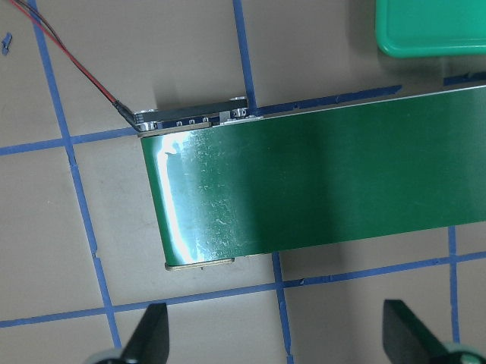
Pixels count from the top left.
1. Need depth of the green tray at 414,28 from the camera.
421 mm
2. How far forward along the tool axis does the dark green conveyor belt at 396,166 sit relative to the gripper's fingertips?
231 mm
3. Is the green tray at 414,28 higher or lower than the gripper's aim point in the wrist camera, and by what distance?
up by 213 mm
